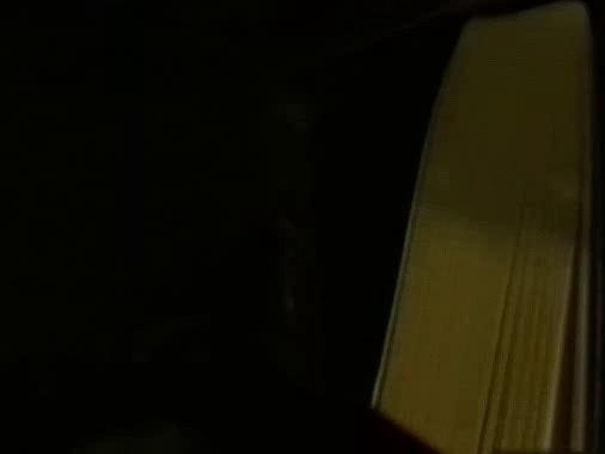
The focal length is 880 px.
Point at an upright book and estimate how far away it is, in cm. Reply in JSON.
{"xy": [505, 226], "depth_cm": 18.1}
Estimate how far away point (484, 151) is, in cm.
18.7
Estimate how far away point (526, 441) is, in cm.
16.8
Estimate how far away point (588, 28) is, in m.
0.190
